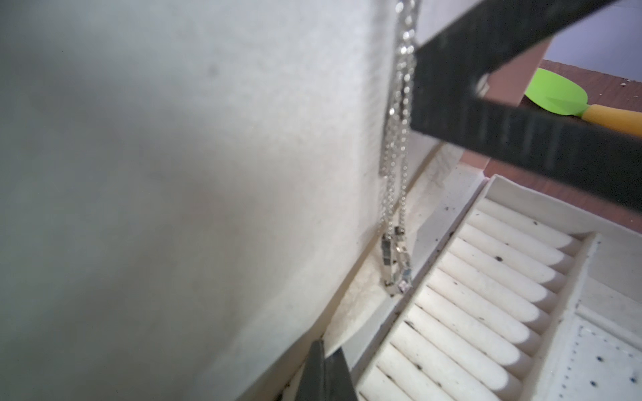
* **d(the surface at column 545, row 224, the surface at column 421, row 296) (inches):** 5.4
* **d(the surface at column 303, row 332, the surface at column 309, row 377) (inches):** 1.0
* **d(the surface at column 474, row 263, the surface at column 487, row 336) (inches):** 2.0
